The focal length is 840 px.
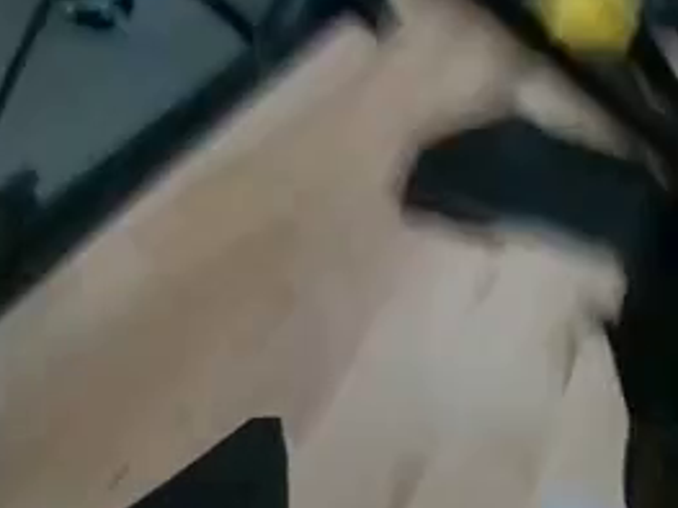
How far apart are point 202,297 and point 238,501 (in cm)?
21.6

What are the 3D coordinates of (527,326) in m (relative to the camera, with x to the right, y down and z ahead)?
(0.086, 0.033, 0.377)

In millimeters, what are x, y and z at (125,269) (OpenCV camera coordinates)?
(-72, 6, 286)

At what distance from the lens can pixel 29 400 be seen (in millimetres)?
243

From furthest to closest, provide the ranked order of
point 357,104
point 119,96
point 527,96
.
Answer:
1. point 119,96
2. point 527,96
3. point 357,104

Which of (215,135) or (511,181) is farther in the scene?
(215,135)

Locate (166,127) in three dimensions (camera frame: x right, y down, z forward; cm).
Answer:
(-6.7, -4.9, 33.7)

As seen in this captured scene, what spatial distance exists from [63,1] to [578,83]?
1.163m

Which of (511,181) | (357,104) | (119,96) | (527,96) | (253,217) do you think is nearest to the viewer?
(511,181)

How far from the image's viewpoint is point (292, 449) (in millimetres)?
276

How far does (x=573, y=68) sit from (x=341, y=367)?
12.78 inches

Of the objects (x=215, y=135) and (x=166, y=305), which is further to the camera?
(x=215, y=135)

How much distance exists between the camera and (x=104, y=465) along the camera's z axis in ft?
0.793

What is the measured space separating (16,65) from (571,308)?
1.165 m

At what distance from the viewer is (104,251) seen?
0.940 feet

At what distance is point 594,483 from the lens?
339 mm

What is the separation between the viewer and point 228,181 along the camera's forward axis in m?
0.335

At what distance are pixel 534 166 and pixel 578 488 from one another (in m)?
0.227

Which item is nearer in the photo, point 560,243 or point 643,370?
point 560,243

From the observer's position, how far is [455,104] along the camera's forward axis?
0.455 meters

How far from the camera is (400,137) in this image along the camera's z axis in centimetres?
41.2

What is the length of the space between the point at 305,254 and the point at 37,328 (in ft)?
0.367

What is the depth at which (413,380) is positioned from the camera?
32.3 cm
